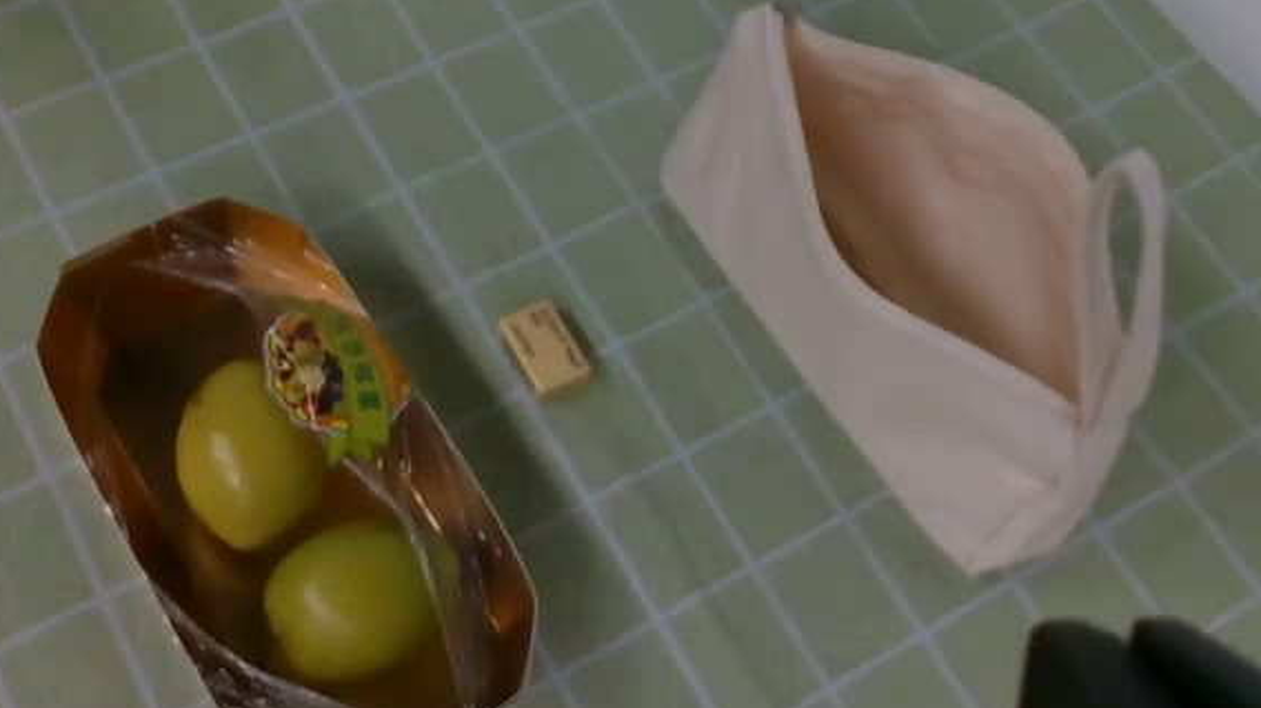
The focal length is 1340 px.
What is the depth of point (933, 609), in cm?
48.8
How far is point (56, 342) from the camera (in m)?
0.45
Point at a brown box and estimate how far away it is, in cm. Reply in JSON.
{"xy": [185, 296], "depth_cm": 47.5}
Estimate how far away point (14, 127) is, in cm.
52.8
